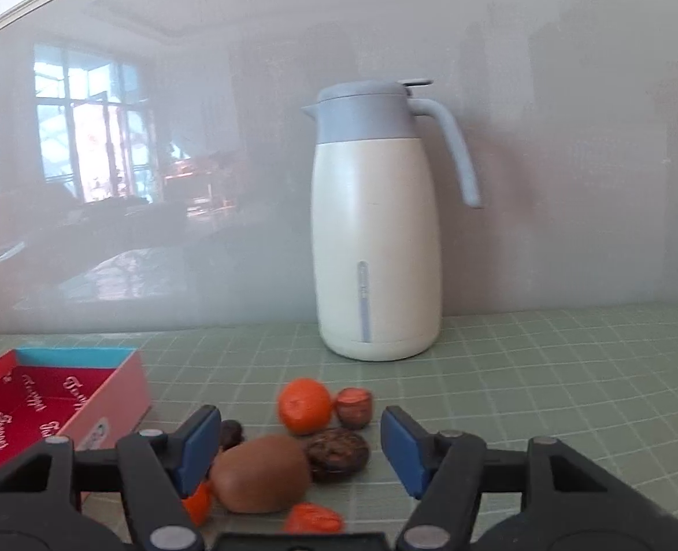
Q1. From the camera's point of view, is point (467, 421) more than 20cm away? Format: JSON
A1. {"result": true}

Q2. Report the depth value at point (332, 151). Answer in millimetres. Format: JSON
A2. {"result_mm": 377}

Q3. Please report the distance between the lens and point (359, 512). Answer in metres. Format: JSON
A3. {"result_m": 0.222}

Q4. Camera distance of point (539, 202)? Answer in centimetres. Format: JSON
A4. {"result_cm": 47.5}

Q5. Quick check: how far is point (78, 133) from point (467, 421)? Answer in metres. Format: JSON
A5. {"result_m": 0.580}

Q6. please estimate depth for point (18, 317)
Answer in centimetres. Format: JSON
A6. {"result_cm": 58.0}

